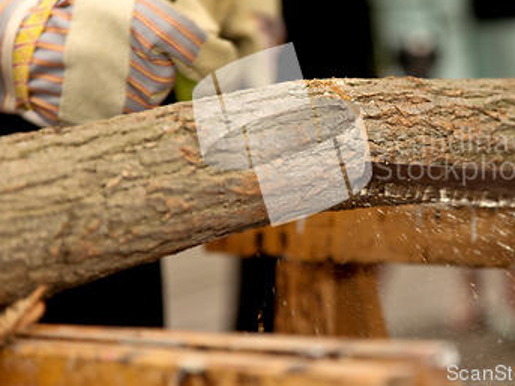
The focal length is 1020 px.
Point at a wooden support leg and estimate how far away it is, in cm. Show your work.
Position in the image: (328, 299)
Edge pixels: (277, 292), (380, 307)
Span in pixels = √((380 − 277)² + (307 − 292)²) = 104 px
True span ≈ 10.0 cm
Depth = focal length × true span / span in pixels = 1020 × 10.0 / 104 = 98.1 cm
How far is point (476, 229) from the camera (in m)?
0.950
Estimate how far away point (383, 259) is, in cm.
96.4
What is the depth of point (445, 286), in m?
1.008
